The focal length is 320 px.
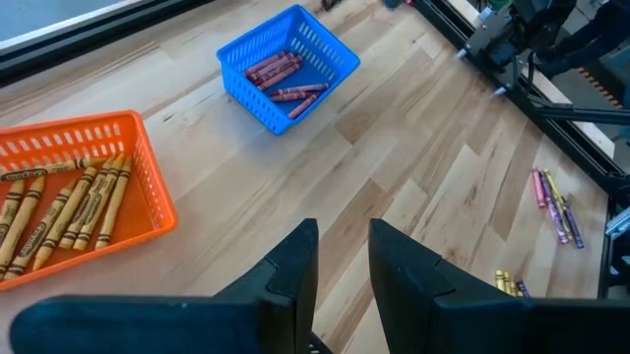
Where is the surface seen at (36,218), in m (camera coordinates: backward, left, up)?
(-0.260, 0.231, -0.032)

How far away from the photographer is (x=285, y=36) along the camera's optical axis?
433mm

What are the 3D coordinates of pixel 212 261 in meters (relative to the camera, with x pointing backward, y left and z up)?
(-0.304, 0.100, -0.078)

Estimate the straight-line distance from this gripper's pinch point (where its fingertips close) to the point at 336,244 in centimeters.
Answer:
25.8

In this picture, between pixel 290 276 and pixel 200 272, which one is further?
pixel 200 272

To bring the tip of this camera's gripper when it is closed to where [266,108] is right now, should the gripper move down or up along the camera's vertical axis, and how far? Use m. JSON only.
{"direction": "up", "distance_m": 0.097}

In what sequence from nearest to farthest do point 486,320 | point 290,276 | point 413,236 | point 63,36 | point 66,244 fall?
1. point 486,320
2. point 290,276
3. point 66,244
4. point 63,36
5. point 413,236

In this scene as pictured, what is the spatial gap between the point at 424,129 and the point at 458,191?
10.8cm

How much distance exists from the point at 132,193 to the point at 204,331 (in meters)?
0.30

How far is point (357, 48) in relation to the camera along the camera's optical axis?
512mm

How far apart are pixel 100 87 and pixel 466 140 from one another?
51.4 cm

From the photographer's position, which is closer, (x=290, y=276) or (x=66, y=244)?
(x=290, y=276)

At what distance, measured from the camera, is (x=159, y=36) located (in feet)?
1.23

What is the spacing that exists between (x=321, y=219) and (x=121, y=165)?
0.21m

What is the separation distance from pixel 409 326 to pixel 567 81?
3460 mm

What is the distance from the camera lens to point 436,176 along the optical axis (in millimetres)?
468

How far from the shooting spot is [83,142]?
0.882ft

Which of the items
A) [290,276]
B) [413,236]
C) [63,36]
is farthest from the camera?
[413,236]

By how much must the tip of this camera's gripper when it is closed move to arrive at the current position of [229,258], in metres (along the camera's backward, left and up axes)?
(-0.202, 0.095, -0.058)

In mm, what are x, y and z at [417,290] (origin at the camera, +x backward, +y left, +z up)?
(-66, -21, -23)

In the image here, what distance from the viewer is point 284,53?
439mm

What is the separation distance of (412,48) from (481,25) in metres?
0.20

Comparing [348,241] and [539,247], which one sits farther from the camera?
[539,247]

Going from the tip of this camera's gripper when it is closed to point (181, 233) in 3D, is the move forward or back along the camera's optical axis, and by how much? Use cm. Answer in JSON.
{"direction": "forward", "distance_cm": 19.3}

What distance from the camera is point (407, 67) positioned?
0.54 m

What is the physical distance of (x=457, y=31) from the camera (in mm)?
627

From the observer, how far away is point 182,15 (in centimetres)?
40.1
